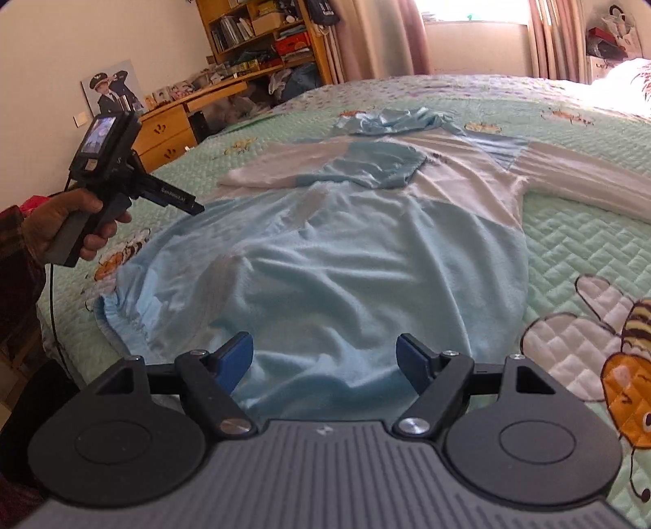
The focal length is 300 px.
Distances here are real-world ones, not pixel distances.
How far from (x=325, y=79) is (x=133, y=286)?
2.22 meters

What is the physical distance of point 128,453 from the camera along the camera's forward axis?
41 mm

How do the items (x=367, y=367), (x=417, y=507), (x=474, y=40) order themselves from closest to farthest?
(x=417, y=507), (x=367, y=367), (x=474, y=40)

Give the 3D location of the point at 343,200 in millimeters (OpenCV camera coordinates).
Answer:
(16, -68, 316)

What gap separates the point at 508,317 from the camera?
0.528 feet

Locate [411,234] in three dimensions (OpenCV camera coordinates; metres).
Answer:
(0.069, -0.025, 0.245)

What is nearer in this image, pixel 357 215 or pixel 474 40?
pixel 357 215

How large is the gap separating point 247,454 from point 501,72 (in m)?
2.60

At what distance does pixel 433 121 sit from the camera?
48.3 centimetres

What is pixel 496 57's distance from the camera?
64.46 inches

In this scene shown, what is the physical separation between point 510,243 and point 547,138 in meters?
0.34

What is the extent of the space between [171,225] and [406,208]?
318 millimetres

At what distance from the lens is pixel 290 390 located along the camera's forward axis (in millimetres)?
154

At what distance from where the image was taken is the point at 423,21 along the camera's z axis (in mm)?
1691

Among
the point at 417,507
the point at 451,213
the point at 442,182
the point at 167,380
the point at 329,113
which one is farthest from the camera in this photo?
the point at 329,113

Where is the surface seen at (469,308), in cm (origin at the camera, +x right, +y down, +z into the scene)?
(8.8, 2.7, 17.5)

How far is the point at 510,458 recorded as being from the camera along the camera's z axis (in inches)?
1.64

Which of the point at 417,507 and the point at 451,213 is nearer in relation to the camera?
the point at 417,507

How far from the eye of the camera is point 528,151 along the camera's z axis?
34.1 centimetres

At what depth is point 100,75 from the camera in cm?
124.2

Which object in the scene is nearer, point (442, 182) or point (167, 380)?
point (167, 380)

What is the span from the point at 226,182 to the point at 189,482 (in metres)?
0.48

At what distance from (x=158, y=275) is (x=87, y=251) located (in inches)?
3.71
